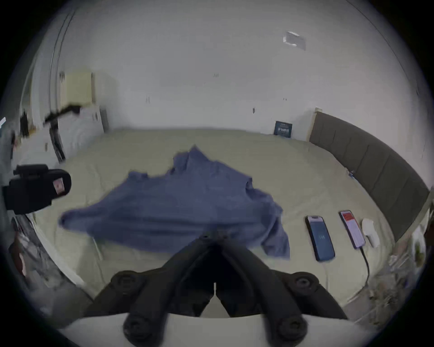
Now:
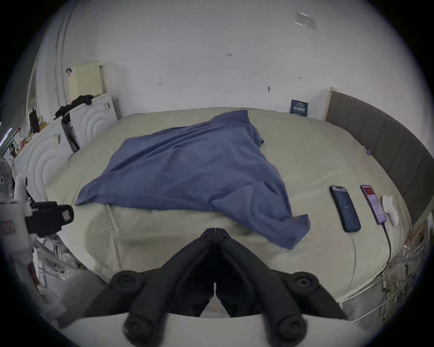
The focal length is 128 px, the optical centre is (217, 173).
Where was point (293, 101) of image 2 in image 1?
[277, 122]
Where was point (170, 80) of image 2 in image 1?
[157, 96]
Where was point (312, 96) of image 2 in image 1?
[297, 117]
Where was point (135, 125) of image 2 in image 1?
[120, 142]
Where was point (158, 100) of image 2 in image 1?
[144, 115]
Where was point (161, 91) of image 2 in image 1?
[148, 107]
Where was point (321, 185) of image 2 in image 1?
[297, 216]
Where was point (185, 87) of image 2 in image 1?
[171, 105]
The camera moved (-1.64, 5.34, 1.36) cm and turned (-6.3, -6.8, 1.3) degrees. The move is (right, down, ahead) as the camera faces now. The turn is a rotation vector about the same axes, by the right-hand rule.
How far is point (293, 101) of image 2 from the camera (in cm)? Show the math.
In image 1: (277, 122)
Lens distortion: too large to triangulate
Depth by eye ~ 87.9 cm
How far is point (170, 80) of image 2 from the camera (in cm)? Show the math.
In image 1: (157, 96)
Lens distortion: too large to triangulate
Depth by eye ~ 91.1 cm
